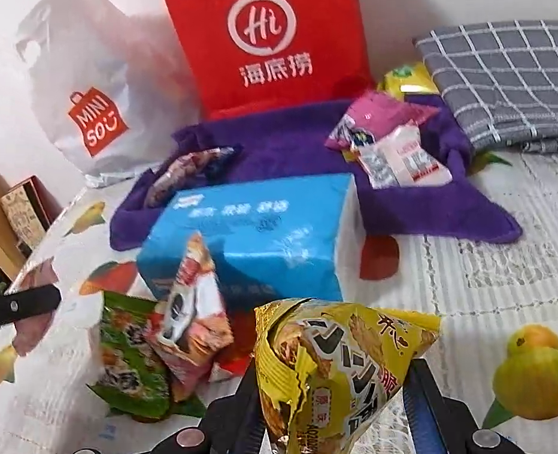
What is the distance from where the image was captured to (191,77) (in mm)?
522

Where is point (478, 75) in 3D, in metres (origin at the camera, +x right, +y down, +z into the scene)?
(0.228, -0.190, 0.370)

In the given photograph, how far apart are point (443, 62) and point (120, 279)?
1.449 feet

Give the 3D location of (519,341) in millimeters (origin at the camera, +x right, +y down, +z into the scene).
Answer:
(140, 65, 176)

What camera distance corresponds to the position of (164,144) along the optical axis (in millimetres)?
512

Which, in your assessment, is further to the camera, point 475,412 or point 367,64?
point 367,64

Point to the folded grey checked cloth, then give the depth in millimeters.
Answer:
(548, 82), 346 millimeters

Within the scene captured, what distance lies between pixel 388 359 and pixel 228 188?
21.7 centimetres

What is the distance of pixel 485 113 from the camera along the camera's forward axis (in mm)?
325

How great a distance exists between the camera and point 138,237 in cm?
37.1

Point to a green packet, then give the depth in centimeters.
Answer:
(131, 363), 21.4 centimeters

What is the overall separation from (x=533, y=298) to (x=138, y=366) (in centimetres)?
26.1

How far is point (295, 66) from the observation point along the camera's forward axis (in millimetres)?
429

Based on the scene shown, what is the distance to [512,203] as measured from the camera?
0.265m

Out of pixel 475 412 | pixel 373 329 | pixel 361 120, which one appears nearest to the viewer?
pixel 373 329

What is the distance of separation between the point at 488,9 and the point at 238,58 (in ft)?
1.202

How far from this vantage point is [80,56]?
1.319ft

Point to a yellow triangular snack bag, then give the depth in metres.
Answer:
[331,382], 0.078 metres

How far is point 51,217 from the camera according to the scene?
81.7 cm

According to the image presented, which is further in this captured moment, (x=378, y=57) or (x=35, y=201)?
(x=35, y=201)

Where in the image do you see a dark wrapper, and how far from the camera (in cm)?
[187, 166], 38.9 cm

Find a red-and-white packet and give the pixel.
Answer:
[194, 302]
